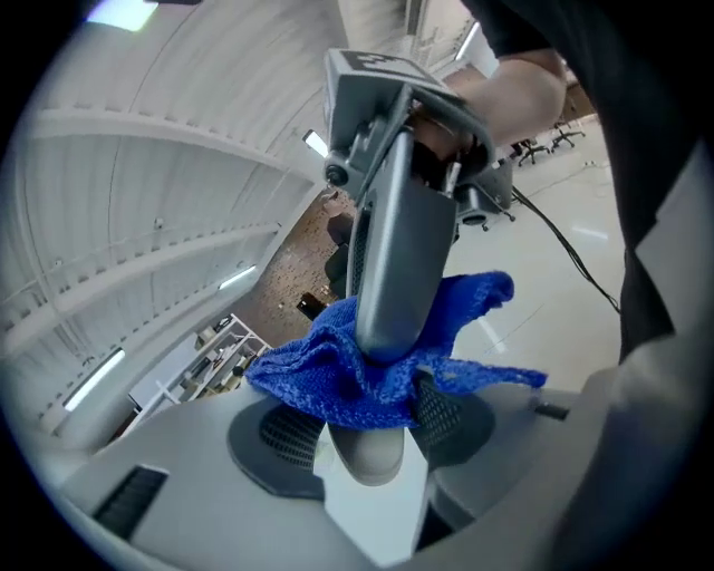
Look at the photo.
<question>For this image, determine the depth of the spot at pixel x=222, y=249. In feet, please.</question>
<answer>9.0 feet</answer>
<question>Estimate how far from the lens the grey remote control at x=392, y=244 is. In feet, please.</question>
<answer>0.3 feet</answer>
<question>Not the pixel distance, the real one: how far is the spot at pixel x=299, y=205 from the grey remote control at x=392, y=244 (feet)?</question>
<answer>14.9 feet</answer>
